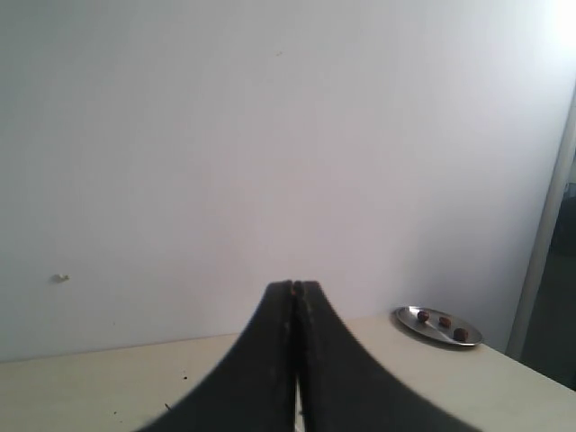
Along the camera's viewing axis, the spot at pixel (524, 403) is 66.0 cm out.
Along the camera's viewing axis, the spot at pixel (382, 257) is 88.0 cm out.
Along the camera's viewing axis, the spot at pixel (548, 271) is 109.6 cm out.
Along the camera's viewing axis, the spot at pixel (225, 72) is 66.3 cm out.
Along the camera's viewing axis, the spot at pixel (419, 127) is 84.2 cm out.
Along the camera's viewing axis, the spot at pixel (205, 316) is 75.7 cm out.
